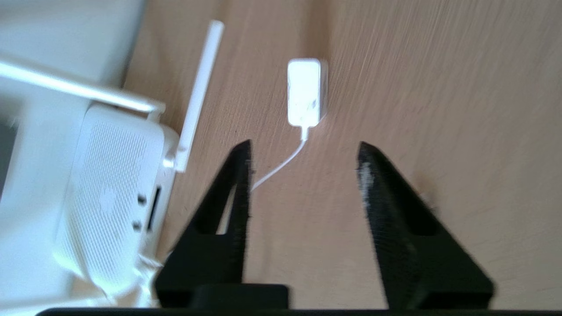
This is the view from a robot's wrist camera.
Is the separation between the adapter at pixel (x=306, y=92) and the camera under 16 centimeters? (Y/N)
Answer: N
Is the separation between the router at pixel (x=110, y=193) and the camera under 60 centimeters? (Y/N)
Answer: Y
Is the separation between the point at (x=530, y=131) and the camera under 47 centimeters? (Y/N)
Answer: Y
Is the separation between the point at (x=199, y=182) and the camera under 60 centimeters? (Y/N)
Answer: Y
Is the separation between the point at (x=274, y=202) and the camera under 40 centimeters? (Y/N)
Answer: Y
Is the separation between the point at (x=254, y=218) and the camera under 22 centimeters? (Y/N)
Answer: N
